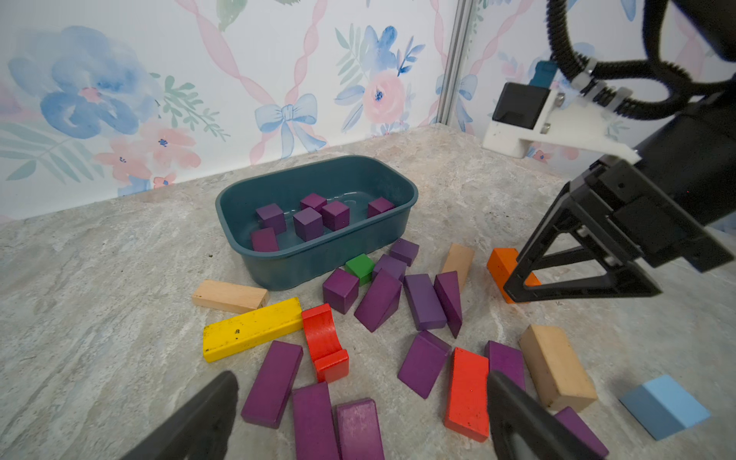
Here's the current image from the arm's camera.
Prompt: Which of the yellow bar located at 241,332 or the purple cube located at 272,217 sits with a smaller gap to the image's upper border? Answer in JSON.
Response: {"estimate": "the purple cube"}

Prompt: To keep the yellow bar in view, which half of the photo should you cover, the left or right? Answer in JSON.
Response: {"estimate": "right"}

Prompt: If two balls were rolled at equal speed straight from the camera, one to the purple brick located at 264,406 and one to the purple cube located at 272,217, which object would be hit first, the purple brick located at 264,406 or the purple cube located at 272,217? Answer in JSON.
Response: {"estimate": "the purple brick"}

